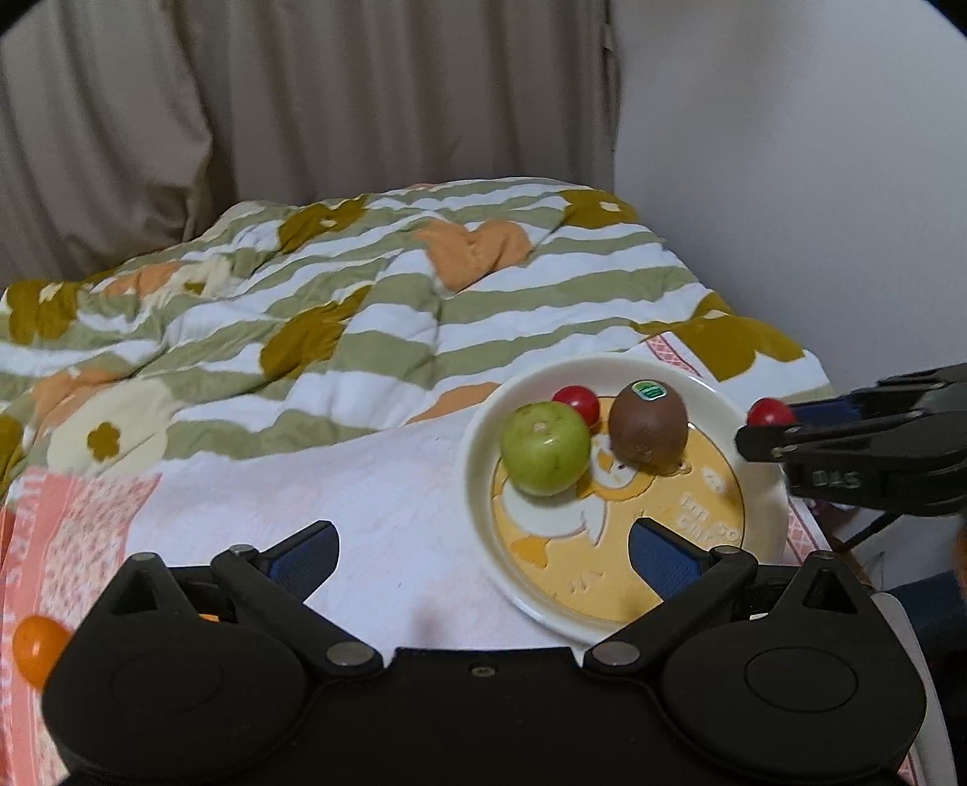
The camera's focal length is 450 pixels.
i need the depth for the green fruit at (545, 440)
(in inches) About 9.5 in from the camera.
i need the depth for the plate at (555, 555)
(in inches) About 9.6 in from the camera.
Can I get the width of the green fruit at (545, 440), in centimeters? My estimate is 4.9 cm.
